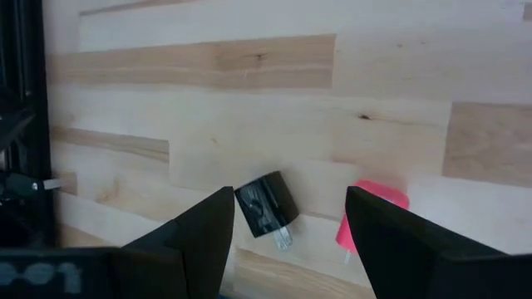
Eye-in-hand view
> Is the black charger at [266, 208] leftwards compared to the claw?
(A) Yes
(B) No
(A)
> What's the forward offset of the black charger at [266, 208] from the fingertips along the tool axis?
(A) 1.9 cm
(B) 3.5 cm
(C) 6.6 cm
(C)
